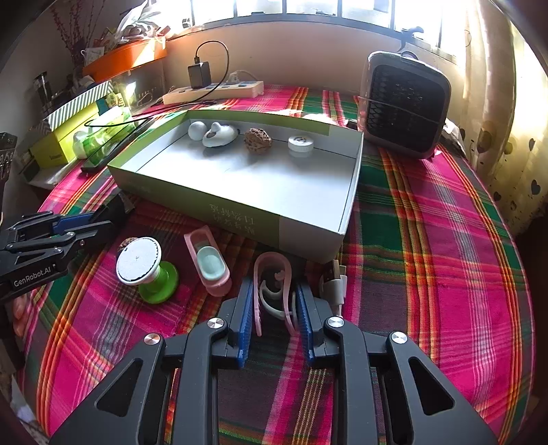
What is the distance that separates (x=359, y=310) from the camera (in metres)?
0.116

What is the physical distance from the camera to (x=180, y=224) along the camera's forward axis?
0.528ft

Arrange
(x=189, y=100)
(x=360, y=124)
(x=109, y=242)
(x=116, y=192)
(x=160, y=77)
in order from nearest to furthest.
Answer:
(x=109, y=242)
(x=116, y=192)
(x=360, y=124)
(x=189, y=100)
(x=160, y=77)

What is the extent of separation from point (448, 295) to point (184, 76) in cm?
76.9

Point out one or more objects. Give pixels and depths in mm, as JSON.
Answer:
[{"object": "green-based roller", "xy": [147, 267], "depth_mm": 102}, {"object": "grey fan", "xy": [406, 103], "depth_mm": 177}, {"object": "pink clip", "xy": [272, 274], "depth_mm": 126}]

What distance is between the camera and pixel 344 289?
0.112 metres

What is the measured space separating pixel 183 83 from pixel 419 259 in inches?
28.91

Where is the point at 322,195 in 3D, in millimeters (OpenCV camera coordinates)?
(43, -29, 177)

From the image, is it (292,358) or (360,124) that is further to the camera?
(360,124)

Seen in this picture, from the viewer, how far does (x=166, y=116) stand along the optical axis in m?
0.348

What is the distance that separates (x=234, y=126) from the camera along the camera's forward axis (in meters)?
0.235

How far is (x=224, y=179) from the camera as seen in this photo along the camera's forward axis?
0.638 feet

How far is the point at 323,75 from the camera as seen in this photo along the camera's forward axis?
42.9 centimetres

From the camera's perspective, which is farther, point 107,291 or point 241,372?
point 107,291

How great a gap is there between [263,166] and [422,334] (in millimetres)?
201

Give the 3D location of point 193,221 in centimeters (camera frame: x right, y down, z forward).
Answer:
(-6.4, -0.7, 16.2)

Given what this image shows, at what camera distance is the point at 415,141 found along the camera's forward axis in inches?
7.95

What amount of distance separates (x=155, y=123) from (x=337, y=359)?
448 millimetres
